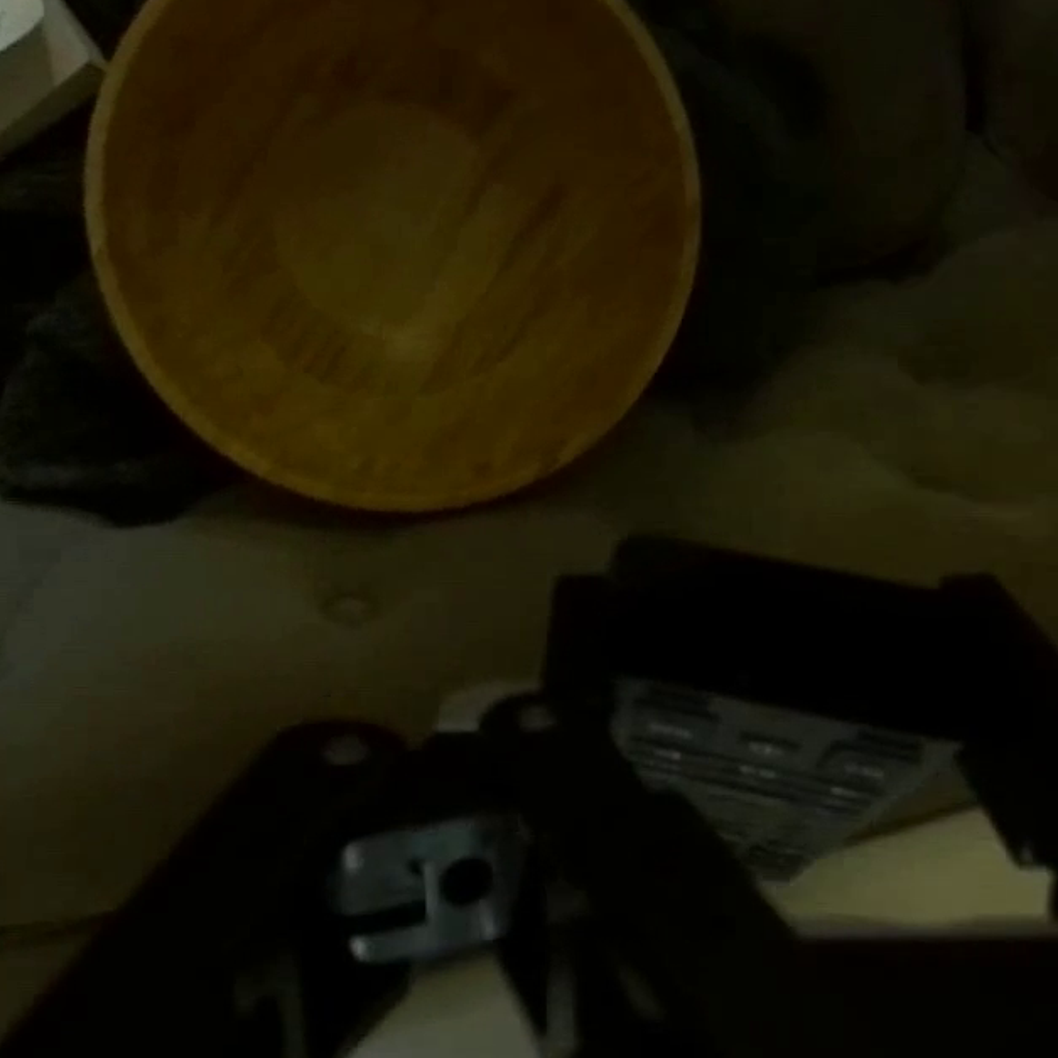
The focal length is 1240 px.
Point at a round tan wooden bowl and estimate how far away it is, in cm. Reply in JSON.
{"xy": [392, 159], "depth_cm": 66.2}
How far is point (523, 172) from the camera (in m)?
0.67
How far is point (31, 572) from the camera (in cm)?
56.3
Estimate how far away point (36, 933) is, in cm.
48.1
